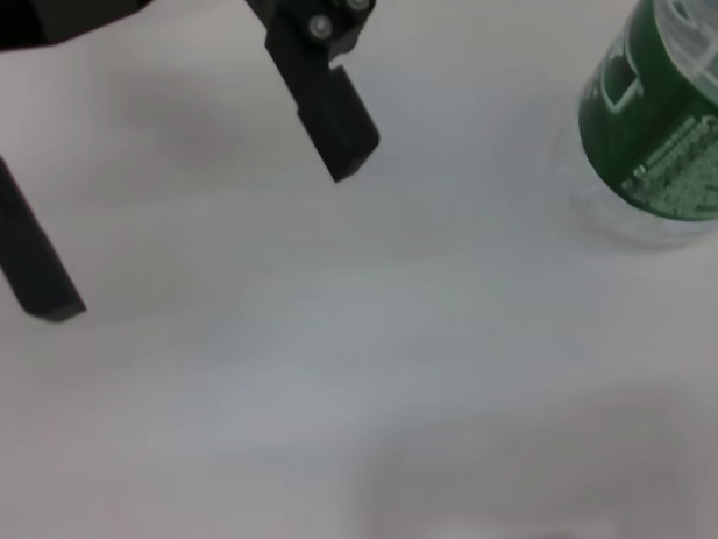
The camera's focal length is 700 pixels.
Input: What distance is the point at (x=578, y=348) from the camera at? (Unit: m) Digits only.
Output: 0.217
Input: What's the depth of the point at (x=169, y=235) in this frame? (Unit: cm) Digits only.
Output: 22.4
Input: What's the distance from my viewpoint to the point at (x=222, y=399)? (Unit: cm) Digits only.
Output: 21.0
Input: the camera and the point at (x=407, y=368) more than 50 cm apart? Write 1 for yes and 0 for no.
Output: 0
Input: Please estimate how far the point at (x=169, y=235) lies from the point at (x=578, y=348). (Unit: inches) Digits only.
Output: 5.2
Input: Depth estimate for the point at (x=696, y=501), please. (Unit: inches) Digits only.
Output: 8.1
